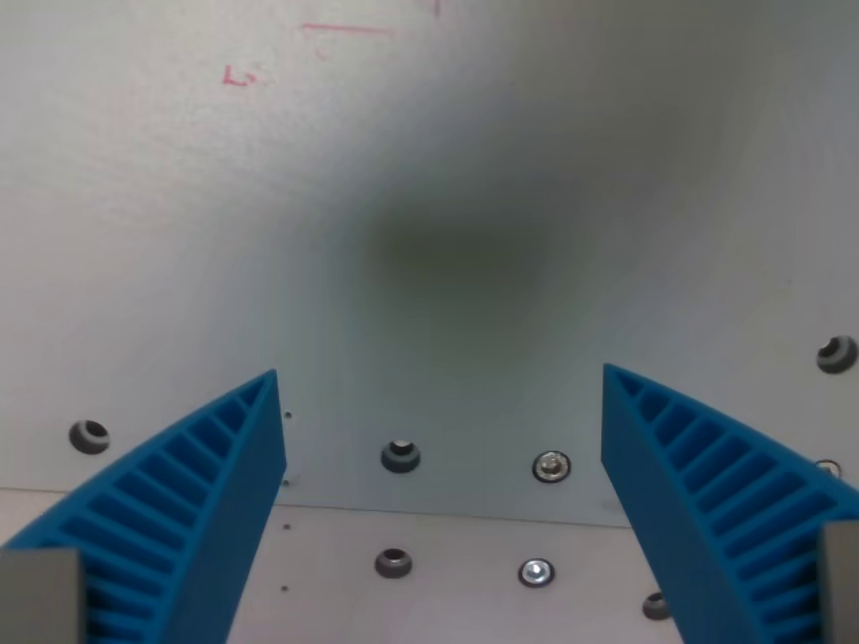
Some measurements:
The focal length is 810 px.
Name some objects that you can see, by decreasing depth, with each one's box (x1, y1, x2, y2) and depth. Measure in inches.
1. metal screw: [519, 558, 554, 588], 15.8 in
2. metal screw: [532, 451, 570, 483], 15.0 in

